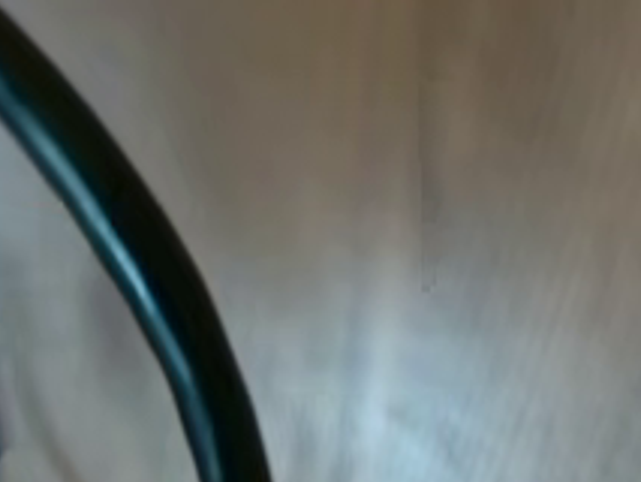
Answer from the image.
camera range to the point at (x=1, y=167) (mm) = 225
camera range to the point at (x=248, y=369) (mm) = 231
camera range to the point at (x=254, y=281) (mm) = 228
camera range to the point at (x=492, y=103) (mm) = 220
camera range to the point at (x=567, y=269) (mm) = 226
